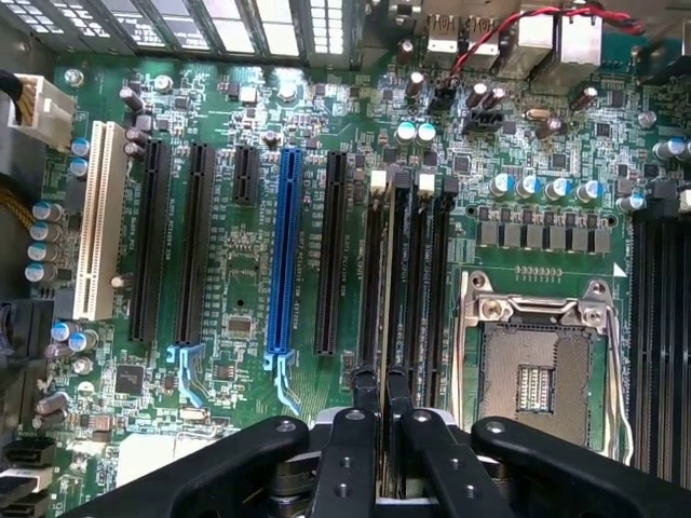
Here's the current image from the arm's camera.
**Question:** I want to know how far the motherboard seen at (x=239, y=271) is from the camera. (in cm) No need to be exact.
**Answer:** Roughly 19 centimetres.

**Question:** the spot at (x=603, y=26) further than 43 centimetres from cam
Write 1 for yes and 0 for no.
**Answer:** 0

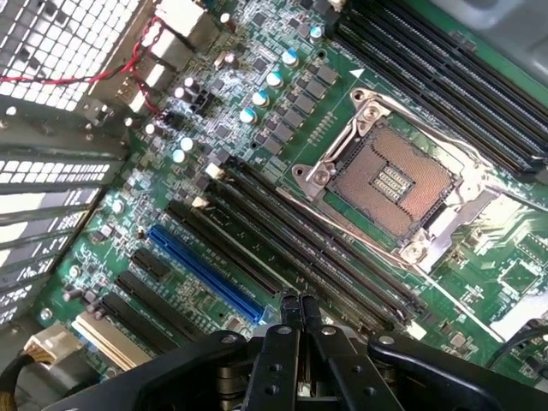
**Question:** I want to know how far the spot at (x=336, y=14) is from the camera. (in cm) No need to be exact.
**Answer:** Roughly 18 centimetres.

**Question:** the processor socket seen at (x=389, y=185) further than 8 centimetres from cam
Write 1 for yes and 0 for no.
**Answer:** 1

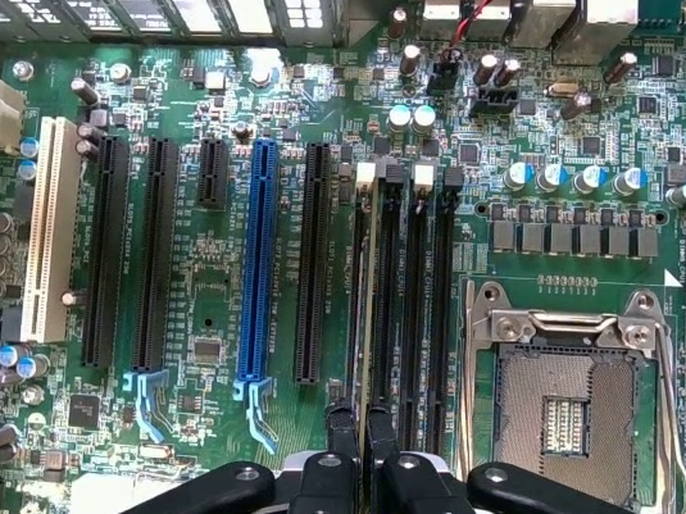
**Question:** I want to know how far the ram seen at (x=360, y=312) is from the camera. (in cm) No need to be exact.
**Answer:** Roughly 19 centimetres.

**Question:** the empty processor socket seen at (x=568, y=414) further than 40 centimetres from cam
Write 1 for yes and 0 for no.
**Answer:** 0

